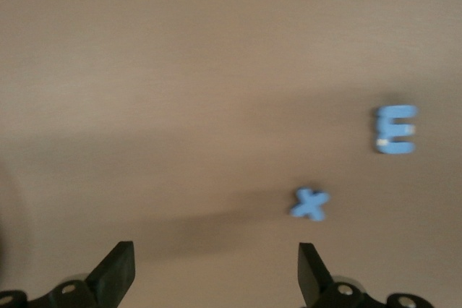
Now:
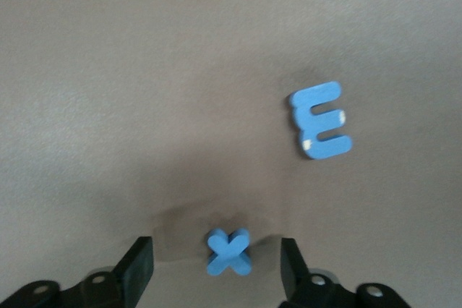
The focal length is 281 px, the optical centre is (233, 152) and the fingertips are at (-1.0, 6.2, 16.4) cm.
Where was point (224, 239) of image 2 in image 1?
[309, 193]
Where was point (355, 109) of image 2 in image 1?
[427, 124]
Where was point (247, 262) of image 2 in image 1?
[325, 212]
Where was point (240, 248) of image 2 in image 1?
[322, 201]
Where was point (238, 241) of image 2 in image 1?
[322, 196]
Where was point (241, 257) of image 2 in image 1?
[321, 208]
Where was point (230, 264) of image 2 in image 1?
[311, 211]
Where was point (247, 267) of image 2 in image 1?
[324, 215]
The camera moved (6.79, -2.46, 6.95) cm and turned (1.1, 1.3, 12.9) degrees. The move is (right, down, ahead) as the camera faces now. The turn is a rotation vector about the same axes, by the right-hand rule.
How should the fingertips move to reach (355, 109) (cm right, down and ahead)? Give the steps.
Same point in image 1: (427, 124)
Lens distortion: small
With the camera's turn undone = (427, 124) rotated by (-1.1, -1.3, -12.9) degrees = (407, 89)
Disparity in x = 407 − 355 = 52 px
Pixels from centre = 407 − 233 = 174 px
Depth = (focal length × move right − pixels from centre × move ahead) ÷ disparity = (281 × 6.79 − 174 × 6.95) ÷ 52 = (1907.99 − 1209.3) ÷ 52 = 698.69 ÷ 52 = 13.4 cm
Right of the camera = (x − centre x) × depth ÷ focal length = (355 − 233) × 13.4 ÷ 281 = 5.8 cm
Down from the camera = (y − centre y) × depth ÷ focal length = (109 − 152) × 13.4 ÷ 281 = -2.1 cm
From the fingertips = (right, down, depth) − fingertips = (5.8, -2.1, 13.4) − (-1.0, 6.2, 16.4) = (6.8, -8.3, -3.0) cm
Is that point where the fingertips would close? no
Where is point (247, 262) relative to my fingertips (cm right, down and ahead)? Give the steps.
Same point in image 1: (325, 212)
Lens distortion: small
With the camera's turn undone = (325, 212) rotated by (-1.1, -1.3, -12.9) degrees = (330, 196)
Disparity in x = 330 − 247 = 83 px
Pixels from centre = 330 − 233 = 97 px
Depth = (focal length × move right − pixels from centre × move ahead) ÷ disparity = (281 × 6.79 − 97 × 6.95) ÷ 83 = (1907.99 − 674.15) ÷ 83 = 1233.84 ÷ 83 = 14.9 cm
Right of the camera = (x − centre x) × depth ÷ focal length = (247 − 233) × 14.9 ÷ 281 = 0.7 cm
Down from the camera = (y − centre y) × depth ÷ focal length = (262 − 152) × 14.9 ÷ 281 = 5.8 cm
From the fingertips = (right, down, depth) − fingertips = (0.7, 5.8, 14.9) − (-1.0, 6.2, 16.4) = (1.7, -0.4, -1.5) cm
Is that point where the fingertips would close? yes
